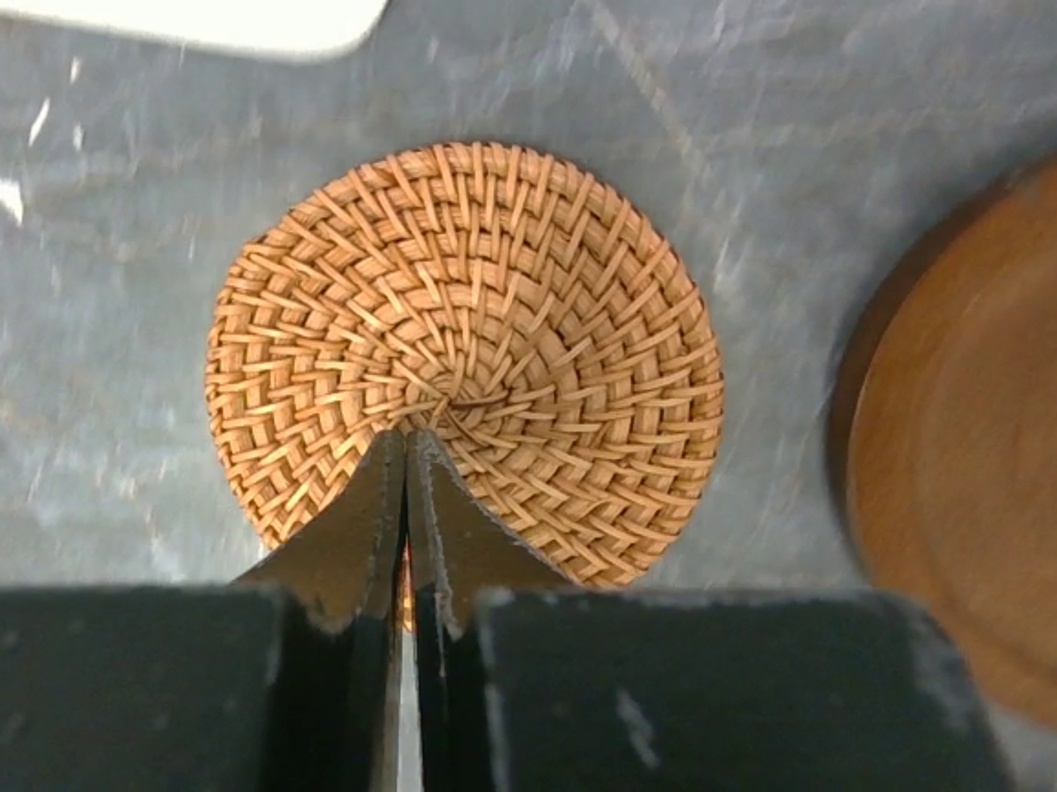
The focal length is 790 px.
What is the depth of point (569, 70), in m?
0.142
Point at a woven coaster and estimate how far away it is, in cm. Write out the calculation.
Pixel: (465, 299)
Endpoints: (214, 325), (721, 386)
Size in pixels = sqrt((721 - 214)^2 + (386 - 325)^2) = 511 px
Physical size: about 9.6 cm
Depth = focal length * physical size / size in pixels = 790 * 9.6 / 511 = 14.8 cm
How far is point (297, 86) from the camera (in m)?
0.150
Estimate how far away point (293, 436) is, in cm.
15.4
